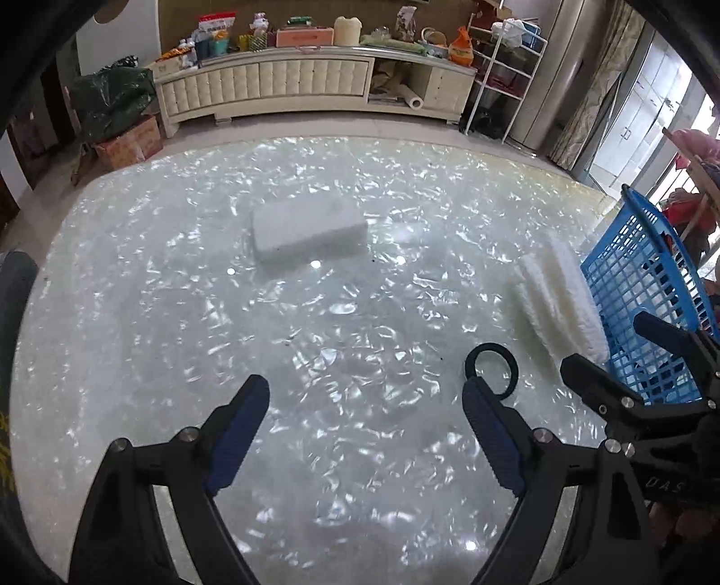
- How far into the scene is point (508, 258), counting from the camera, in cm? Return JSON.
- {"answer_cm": 25.9}
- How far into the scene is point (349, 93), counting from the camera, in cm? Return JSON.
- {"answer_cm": 113.2}
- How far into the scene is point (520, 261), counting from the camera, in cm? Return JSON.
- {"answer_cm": 21.0}
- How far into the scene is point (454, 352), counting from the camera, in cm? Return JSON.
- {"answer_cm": 19.9}
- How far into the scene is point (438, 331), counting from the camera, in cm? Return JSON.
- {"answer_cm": 20.6}
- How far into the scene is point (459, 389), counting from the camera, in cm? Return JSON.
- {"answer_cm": 18.5}
